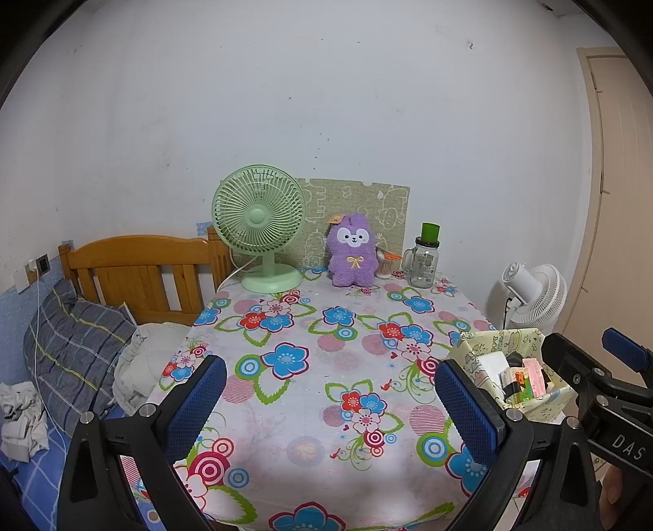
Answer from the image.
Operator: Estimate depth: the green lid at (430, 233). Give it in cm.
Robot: Somewhere near 65.7 cm.
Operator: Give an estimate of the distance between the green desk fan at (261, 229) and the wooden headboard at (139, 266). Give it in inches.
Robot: About 23.4 in.
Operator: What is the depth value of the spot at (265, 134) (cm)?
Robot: Estimated at 63.6 cm.
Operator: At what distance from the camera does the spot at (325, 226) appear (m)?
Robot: Looks like 0.773 m.
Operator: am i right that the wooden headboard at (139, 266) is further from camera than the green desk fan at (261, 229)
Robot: Yes.
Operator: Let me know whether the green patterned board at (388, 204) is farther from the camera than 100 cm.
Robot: No.
